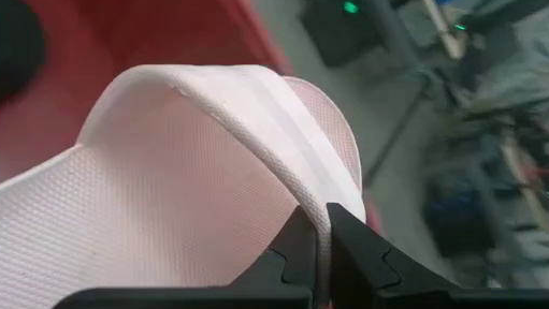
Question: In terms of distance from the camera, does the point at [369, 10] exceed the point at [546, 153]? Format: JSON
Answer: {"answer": false}

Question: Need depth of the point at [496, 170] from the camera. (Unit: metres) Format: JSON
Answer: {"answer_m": 2.84}

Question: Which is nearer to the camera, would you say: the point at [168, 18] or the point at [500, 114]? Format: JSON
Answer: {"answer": "point at [168, 18]"}

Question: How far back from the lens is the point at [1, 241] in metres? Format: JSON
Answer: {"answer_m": 0.11}

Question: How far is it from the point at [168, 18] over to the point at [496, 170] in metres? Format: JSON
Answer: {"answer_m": 3.18}

